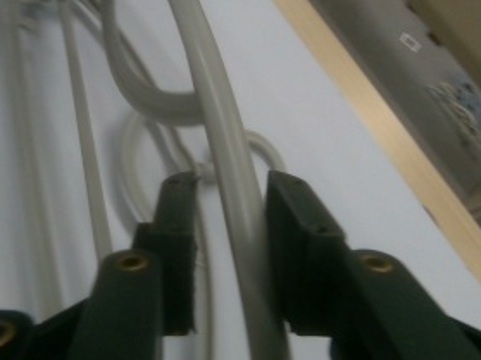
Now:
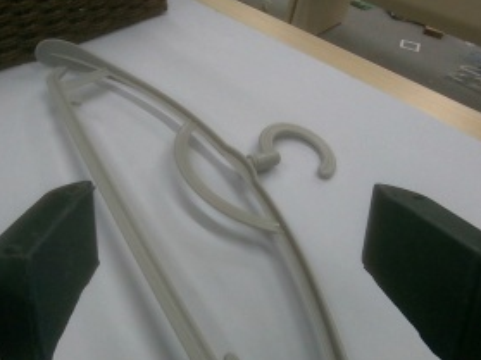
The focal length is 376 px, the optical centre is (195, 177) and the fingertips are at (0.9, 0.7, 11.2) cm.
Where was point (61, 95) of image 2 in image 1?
[9, 6]
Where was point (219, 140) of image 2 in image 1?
[177, 136]
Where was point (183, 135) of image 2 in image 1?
[141, 116]
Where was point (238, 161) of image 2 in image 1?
[187, 163]
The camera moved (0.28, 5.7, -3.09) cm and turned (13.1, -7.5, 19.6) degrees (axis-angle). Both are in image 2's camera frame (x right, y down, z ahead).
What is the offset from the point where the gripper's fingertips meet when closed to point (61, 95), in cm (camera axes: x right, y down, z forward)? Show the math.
Match in image 1: (9, 6)
Lens distortion: small
Corrected for the turn = (9, 6) rotated by (-13.1, 7.5, -19.6) degrees = (47, 162)
Shift in y = 162 − 95 = 67 px
Pixels from centre = 162 − 177 = -15 px
Depth = (focal length × move down − pixels from centre × move ahead) ÷ shift = (376 × 5.7 − (-15) × (-3.09)) ÷ 67 = (2143.2 − 46.35) ÷ 67 = 2096.85 ÷ 67 = 31.3 cm
Right of the camera = (x − centre x) × depth ÷ focal length = (61 − 195) × 31.3 ÷ 376 = -11.2 cm
Down from the camera = (y − centre y) × depth ÷ focal length = (95 − 177) × 31.3 ÷ 376 = -6.8 cm
From the fingertips = (right, down, depth) − fingertips = (-11.2, -6.8, 31.3) − (0.9, 0.7, 11.2) = (-12.1, -7.5, 20.1) cm
Is that point where the fingertips would close? no
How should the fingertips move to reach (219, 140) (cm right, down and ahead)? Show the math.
Match in image 1: (177, 136)
Lens distortion: small
Corrected for the turn = (177, 136) rotated by (-13.1, 7.5, -19.6) degrees = (227, 221)
Shift in y = 221 − 140 = 81 px
Pixels from centre = 221 − 177 = 44 px
Depth = (focal length × move down − pixels from centre × move ahead) ÷ shift = (376 × 5.7 − 44 × (-3.09)) ÷ 81 = (2143.2 − (-135.96)) ÷ 81 = 2279.16 ÷ 81 = 28.1 cm
Right of the camera = (x − centre x) × depth ÷ focal length = (219 − 195) × 28.1 ÷ 376 = 1.8 cm
Down from the camera = (y − centre y) × depth ÷ focal length = (140 − 177) × 28.1 ÷ 376 = -2.8 cm
From the fingertips = (right, down, depth) − fingertips = (1.8, -2.8, 28.1) − (0.9, 0.7, 11.2) = (0.9, -3.5, 16.9) cm
Is that point where the fingertips would close? no
